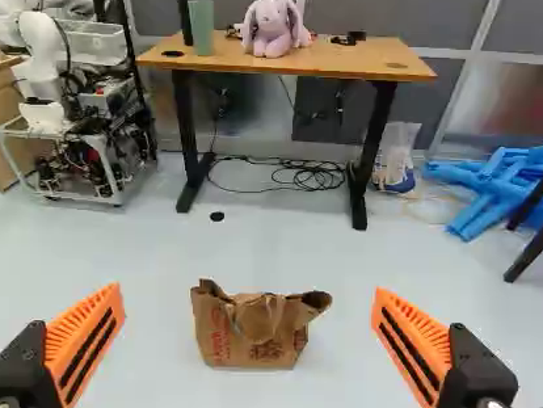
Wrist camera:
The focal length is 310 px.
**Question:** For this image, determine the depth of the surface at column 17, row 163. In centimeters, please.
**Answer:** 141.7cm

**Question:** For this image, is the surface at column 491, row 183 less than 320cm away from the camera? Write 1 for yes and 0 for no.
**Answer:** 1

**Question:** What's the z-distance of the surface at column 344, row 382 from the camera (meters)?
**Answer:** 0.951m

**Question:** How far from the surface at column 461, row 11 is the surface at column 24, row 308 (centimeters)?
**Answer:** 226.9cm

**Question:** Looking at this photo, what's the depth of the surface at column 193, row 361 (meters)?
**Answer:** 0.960m

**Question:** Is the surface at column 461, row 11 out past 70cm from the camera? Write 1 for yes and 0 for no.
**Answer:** 1

